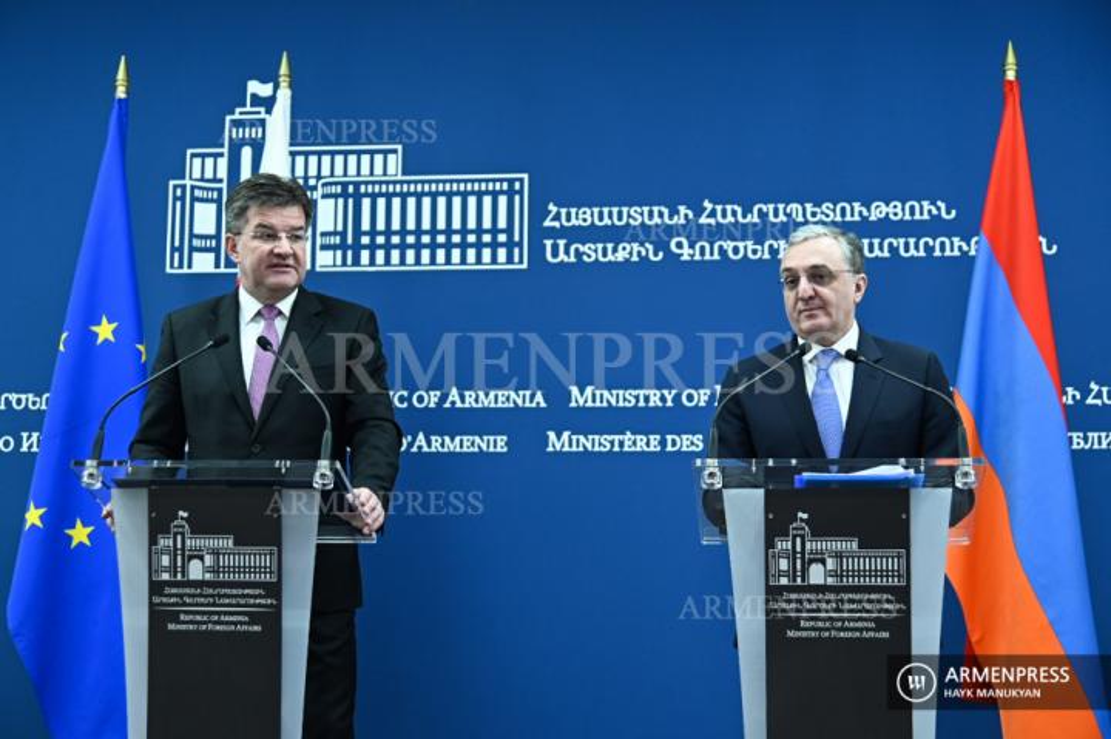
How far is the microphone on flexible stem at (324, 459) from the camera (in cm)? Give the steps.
Edges: (269, 336), (331, 489)
True size ≈ 31.1 cm
Size in the image = sqrt((331 - 269)^2 + (489 - 336)^2) = 165 px
Focal length ≈ 1290 px
Distance from the camera = focal length * true size / size in the image = 1290 * 31.1 / 165 = 243.1 cm
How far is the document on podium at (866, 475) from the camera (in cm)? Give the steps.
Edges: (794, 476), (923, 475)
True size ≈ 23.4 cm
Size in the image = sqrt((923 - 794)^2 + (476 - 475)^2) = 129 px
Distance from the camera = focal length * true size / size in the image = 1290 * 23.4 / 129 = 234.0 cm
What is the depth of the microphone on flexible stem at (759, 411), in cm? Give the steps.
Edges: (775, 345), (775, 483)
True size ≈ 25.8 cm
Size in the image = 483 - 345 = 138 px
Distance from the camera = focal length * true size / size in the image = 1290 * 25.8 / 138 = 241.2 cm
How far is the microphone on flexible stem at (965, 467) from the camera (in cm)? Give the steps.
Edges: (855, 349), (973, 488)
True size ≈ 33.6 cm
Size in the image = sqrt((973 - 855)^2 + (488 - 349)^2) = 182 px
Distance from the camera = focal length * true size / size in the image = 1290 * 33.6 / 182 = 238.2 cm
